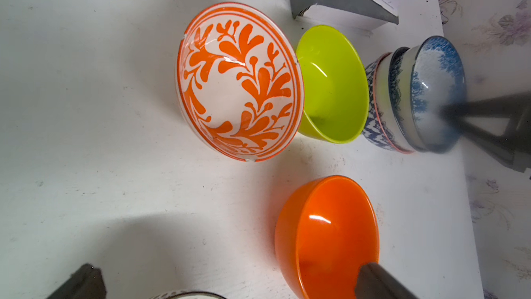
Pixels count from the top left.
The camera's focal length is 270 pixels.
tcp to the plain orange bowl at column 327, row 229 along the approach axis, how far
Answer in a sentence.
For the fingertips to be even with the plain orange bowl at column 327, row 229, the arm must advance 13.9 cm.

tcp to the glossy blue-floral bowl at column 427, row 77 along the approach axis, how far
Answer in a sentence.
For the fingertips to be even with the glossy blue-floral bowl at column 427, row 77, the arm must advance 25.3 cm.

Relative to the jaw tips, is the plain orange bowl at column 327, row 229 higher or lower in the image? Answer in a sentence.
In the image, the plain orange bowl at column 327, row 229 appears higher than the jaw tips.

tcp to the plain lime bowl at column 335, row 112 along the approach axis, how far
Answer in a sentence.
For the fingertips to be even with the plain lime bowl at column 335, row 112, the arm must advance 21.4 cm.

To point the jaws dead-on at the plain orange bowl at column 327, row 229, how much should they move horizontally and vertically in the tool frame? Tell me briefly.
Go 9.9 cm right and 12.7 cm down.

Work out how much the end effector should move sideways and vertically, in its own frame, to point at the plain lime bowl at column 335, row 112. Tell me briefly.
You'd move 11.7 cm right and 3.5 cm down.

